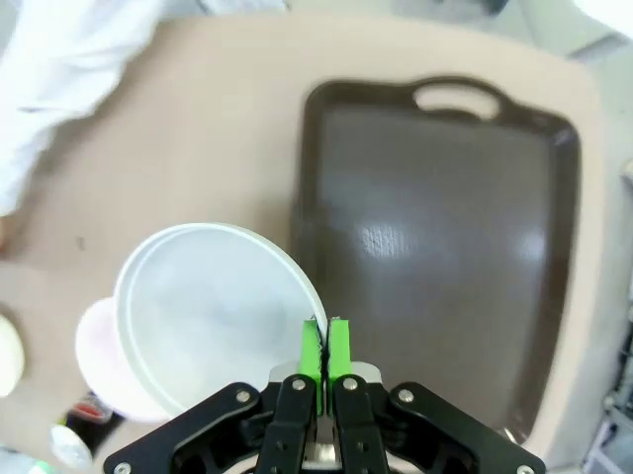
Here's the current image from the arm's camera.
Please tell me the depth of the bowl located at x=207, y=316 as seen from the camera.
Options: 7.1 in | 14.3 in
7.1 in
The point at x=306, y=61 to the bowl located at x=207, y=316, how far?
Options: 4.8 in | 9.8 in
9.8 in
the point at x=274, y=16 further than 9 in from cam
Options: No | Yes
Yes
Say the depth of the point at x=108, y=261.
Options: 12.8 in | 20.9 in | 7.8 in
12.8 in
